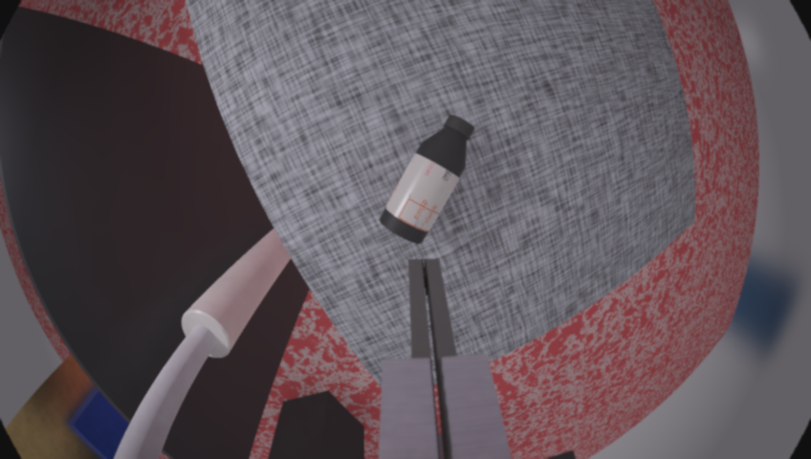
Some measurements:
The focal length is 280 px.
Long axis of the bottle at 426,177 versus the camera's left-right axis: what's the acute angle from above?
61 degrees
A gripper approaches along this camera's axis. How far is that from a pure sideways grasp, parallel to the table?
72 degrees
